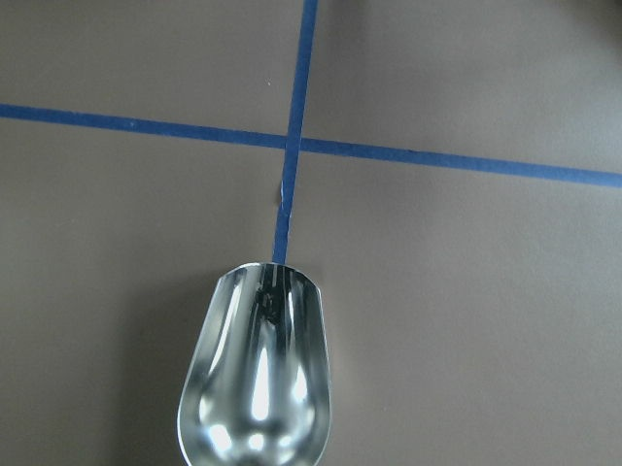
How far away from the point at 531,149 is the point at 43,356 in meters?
0.385

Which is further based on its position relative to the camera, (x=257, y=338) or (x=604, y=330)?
(x=604, y=330)

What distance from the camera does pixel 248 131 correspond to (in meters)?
0.327

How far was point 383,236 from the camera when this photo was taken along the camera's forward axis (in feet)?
1.070

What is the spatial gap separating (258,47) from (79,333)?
0.246m

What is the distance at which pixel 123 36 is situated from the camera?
1.078 ft

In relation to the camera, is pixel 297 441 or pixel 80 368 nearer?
pixel 297 441

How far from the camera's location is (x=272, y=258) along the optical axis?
1.069ft

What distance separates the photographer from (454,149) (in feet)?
1.074

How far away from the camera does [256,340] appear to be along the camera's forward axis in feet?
0.995

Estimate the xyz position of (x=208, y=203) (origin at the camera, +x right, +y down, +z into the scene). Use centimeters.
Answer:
(-7.5, -2.0, 32.7)

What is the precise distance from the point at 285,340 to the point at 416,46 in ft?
0.759

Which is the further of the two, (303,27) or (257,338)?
(303,27)

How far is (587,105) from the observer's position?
0.328m

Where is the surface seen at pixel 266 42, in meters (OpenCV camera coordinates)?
(-0.033, -0.139, 0.329)

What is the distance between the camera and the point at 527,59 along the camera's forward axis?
32.9 cm

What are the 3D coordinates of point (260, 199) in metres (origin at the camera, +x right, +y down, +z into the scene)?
(-0.037, -0.023, 0.327)

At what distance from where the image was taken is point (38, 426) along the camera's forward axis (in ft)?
1.060

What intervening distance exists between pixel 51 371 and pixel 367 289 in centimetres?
23.7

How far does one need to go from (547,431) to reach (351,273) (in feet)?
0.598

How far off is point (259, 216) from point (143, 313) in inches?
4.30
